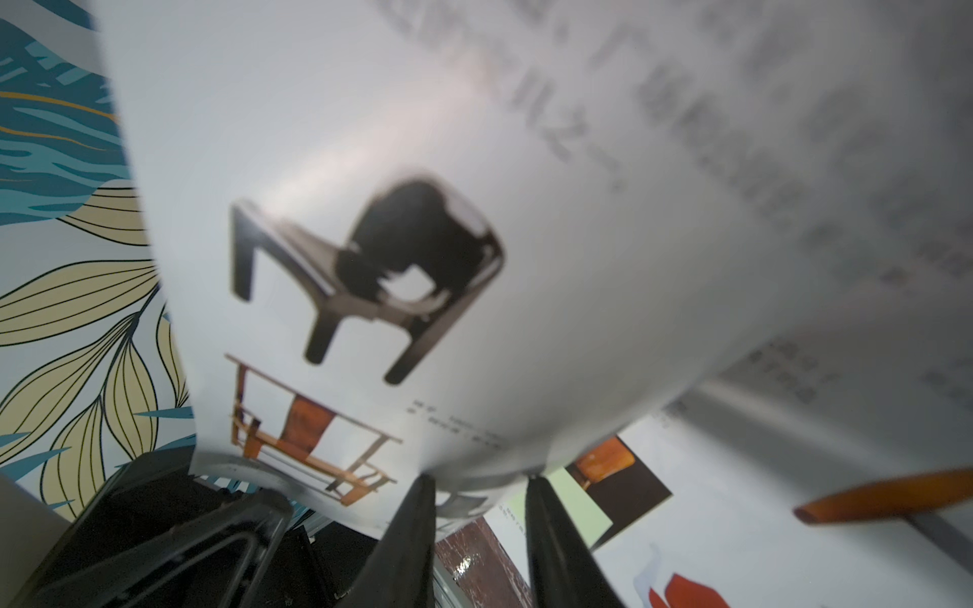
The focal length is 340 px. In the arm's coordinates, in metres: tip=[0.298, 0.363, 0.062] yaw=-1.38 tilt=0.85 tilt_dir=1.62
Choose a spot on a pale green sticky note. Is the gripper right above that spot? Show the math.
Pale green sticky note: at (589, 518)
Where the gripper would land: (509, 471)
Offset right in the picture ≈ 0.008 m
Offset up in the picture ≈ -0.044 m
Picture right, in the arm's axes = (cos(yaw), sin(yaw)) = (cos(-1.38), sin(-1.38)) = (0.190, -0.982)
Picture up, in the arm's axes = (-sin(yaw), cos(yaw)) = (0.982, 0.190)
Move = offset right × picture right + offset up × picture up = 0.008 × (0.190, -0.982) + (-0.044) × (0.982, 0.190) = (-0.042, -0.016) m
New position = tip + move = (0.298, 0.363) + (-0.042, -0.016) = (0.256, 0.347) m
Distance to move = √((-0.042)² + (-0.016)²) = 0.045 m
Lined up (within 0.02 m)? 0.045 ≥ 0.02, so no
